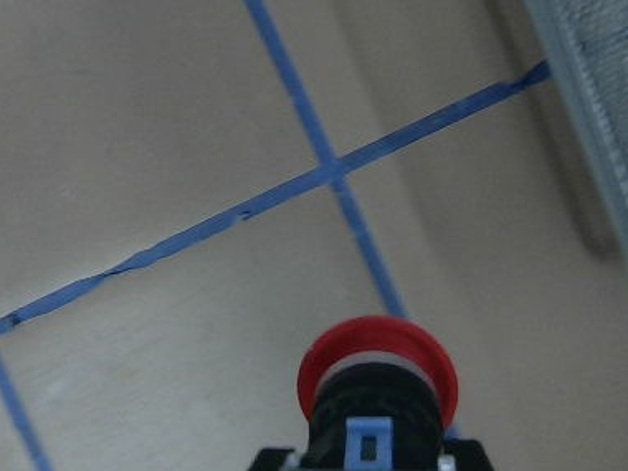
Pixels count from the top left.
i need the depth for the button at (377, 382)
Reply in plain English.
Looking through the camera, the button at (377, 382) is about 172 millimetres away.
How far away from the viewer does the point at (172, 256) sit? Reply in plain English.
In camera coordinates, the point at (172, 256) has a depth of 456 millimetres.
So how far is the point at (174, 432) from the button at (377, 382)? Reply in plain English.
The actual distance between the point at (174, 432) and the button at (377, 382) is close to 327 millimetres.
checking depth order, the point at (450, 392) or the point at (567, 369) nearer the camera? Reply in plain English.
From the camera's viewpoint, the closer of the point at (450, 392) and the point at (567, 369) is the point at (450, 392).
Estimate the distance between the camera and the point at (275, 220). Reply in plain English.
The depth of the point at (275, 220) is 447 millimetres.
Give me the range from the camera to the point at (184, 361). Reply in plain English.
The point at (184, 361) lies at roughly 464 millimetres from the camera.
